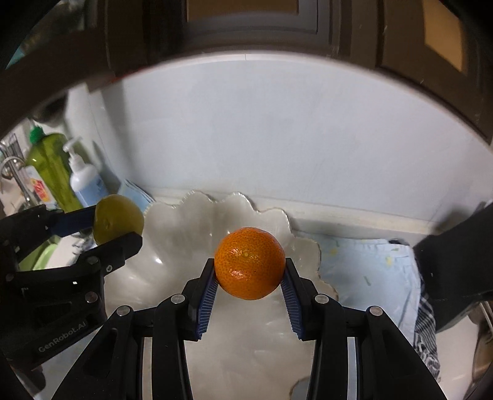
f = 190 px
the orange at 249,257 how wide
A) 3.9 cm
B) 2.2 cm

A

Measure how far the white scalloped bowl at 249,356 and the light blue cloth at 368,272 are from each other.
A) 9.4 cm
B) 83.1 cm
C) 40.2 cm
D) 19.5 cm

D

